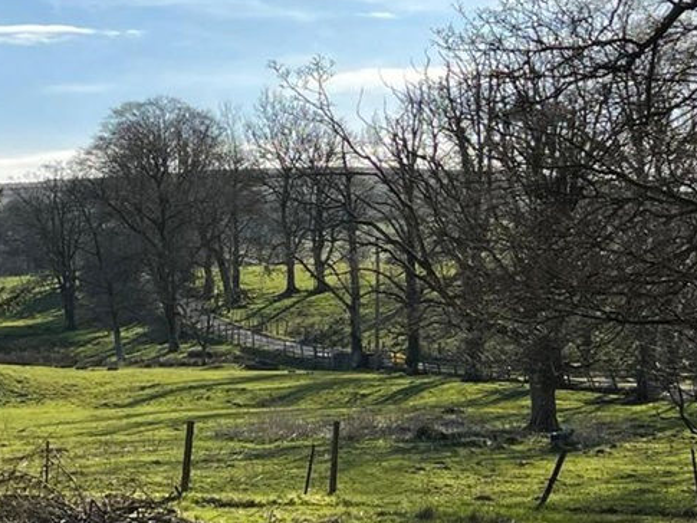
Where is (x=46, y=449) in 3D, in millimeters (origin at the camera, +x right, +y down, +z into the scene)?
(-3242, 2018, 10300)

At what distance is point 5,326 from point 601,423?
5226cm

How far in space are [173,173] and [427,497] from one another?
4332 centimetres

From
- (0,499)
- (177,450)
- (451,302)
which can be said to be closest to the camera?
(0,499)

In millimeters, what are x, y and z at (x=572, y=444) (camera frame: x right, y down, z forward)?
(5810, 4773, 26010)

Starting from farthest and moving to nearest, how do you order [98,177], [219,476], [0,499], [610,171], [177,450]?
[98,177] → [177,450] → [219,476] → [0,499] → [610,171]

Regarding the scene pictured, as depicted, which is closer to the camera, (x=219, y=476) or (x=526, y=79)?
(x=526, y=79)

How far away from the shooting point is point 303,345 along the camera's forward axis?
60.5 m

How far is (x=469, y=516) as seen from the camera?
14.0 metres

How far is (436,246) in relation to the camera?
69.9 ft

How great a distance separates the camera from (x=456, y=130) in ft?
44.0

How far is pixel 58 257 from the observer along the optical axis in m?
66.4

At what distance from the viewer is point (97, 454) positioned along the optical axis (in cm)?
2382

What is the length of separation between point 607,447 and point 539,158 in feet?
65.3

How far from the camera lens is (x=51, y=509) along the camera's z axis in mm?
8698

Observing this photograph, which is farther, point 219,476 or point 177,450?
point 177,450

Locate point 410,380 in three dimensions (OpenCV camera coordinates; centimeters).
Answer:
(280, 543, 4517)

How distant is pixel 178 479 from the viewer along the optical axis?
19167 millimetres

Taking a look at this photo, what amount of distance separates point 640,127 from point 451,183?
40.6 feet

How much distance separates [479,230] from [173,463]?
12.3 meters

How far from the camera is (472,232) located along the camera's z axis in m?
12.4

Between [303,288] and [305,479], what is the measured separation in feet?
179

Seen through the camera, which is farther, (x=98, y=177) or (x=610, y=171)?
(x=98, y=177)
